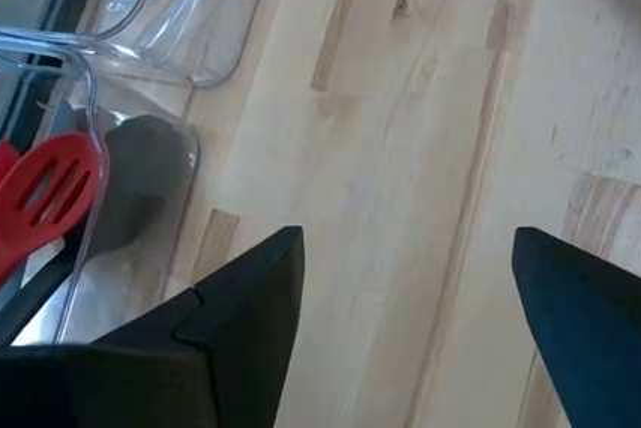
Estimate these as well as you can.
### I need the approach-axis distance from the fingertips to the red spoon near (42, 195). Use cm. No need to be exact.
18

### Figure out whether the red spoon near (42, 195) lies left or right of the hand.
left

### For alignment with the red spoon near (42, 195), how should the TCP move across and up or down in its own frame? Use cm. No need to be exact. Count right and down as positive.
-22, 7

